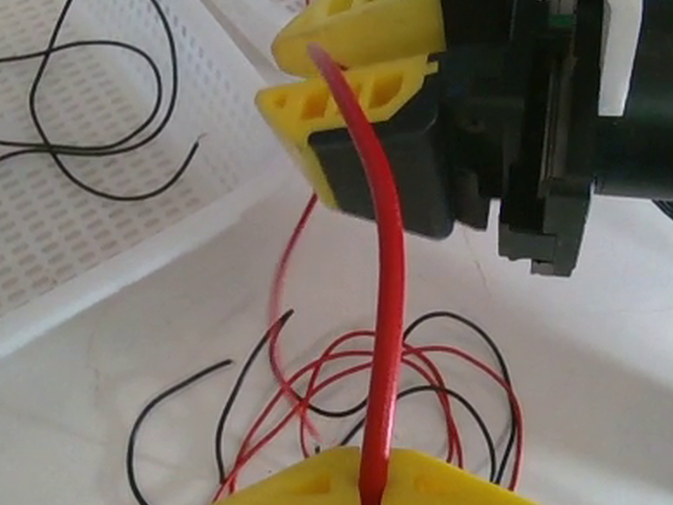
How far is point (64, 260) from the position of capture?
1.462ft

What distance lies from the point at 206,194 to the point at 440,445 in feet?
0.758

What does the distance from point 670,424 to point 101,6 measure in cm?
50.9

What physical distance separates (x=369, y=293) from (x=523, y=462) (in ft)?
0.488

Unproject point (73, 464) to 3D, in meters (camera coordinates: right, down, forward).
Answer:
(-0.151, 0.122, 0.399)

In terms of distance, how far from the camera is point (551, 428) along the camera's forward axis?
1.462ft

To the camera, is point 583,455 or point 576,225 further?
point 583,455

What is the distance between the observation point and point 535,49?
0.163 m

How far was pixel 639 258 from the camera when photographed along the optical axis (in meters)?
0.513

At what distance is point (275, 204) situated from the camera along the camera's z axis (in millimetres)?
492

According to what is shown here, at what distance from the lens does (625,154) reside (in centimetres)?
17.1

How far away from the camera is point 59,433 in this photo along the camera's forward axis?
40.5cm

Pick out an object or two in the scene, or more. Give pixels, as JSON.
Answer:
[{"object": "red cable", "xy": [388, 255]}]

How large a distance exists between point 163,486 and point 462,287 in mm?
235

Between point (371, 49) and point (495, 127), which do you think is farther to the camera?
point (371, 49)

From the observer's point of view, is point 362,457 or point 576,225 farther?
point 576,225

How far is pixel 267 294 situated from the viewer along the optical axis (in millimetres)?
461

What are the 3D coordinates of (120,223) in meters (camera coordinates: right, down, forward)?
(-0.145, -0.019, 0.462)
